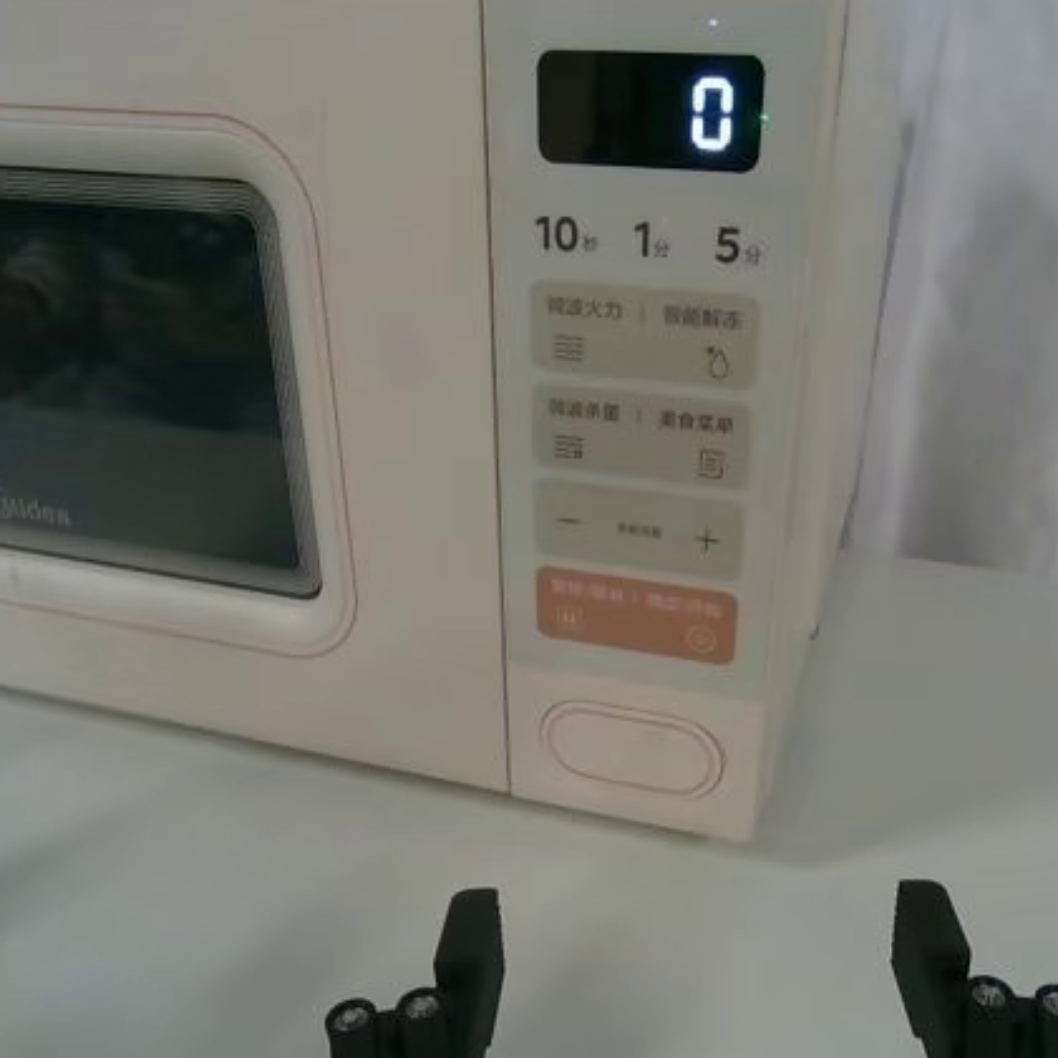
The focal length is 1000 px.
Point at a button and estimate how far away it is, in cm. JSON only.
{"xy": [610, 744], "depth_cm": 30.4}
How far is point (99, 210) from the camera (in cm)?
27.4
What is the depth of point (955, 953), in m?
0.155
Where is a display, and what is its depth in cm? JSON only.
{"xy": [615, 107], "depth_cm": 22.4}
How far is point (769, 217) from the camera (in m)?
0.227
